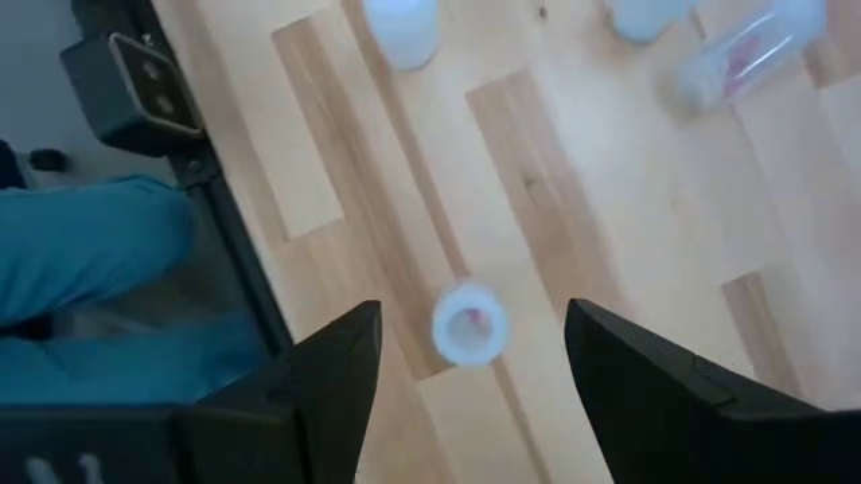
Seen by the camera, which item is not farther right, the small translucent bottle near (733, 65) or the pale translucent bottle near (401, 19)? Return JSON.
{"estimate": "the pale translucent bottle"}
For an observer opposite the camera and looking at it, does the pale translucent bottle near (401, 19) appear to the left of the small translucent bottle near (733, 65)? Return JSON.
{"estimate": "no"}
